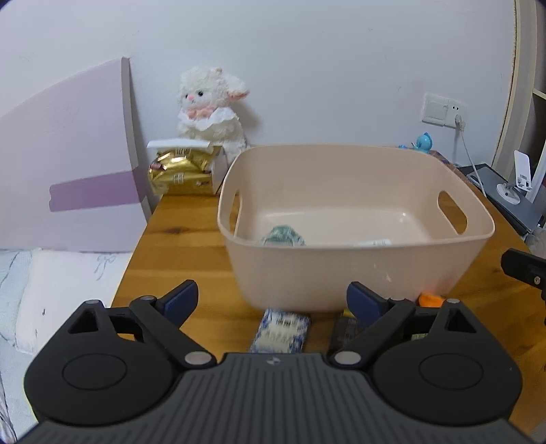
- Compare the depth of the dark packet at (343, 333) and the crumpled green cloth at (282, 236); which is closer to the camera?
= dark packet
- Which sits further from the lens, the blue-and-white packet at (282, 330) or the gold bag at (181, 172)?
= gold bag
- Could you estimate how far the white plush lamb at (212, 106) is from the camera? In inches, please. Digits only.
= 19.2
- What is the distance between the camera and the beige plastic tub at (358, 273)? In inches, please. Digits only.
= 8.4
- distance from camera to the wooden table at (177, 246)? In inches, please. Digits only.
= 14.6
